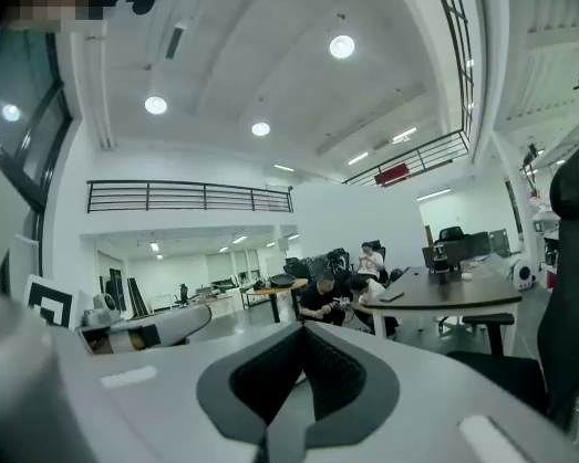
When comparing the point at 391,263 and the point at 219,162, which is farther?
the point at 219,162

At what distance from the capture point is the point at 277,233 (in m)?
5.325

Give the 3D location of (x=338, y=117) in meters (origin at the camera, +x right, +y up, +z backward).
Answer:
(1.669, 4.153, -5.289)

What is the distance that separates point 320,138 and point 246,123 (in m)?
2.999

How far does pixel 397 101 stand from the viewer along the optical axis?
428.0 centimetres

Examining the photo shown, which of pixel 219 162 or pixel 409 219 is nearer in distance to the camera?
pixel 409 219

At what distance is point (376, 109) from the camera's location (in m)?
4.833

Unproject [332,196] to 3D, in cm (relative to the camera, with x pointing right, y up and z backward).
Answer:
(122.6, 102.9, -466.0)

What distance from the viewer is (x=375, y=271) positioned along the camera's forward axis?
2.675 m

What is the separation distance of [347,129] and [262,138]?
3.290 meters

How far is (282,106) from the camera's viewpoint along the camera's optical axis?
15.332ft

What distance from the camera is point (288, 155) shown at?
648.4cm

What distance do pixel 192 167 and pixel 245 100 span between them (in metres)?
2.519

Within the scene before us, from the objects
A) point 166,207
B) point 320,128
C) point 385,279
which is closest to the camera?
point 385,279

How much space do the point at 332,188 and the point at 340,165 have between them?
4.493 m

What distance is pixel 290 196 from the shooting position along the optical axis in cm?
611.7

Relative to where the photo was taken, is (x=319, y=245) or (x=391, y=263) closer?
(x=391, y=263)

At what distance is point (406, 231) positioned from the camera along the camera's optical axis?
3.206 m

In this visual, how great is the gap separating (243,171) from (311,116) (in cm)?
304.7

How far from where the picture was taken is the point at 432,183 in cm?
363.7

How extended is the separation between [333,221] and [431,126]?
6.536 metres

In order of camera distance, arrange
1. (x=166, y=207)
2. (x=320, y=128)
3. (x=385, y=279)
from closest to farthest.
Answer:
(x=385, y=279), (x=166, y=207), (x=320, y=128)

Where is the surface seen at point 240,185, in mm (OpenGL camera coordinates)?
(-1604, 1526, -5380)
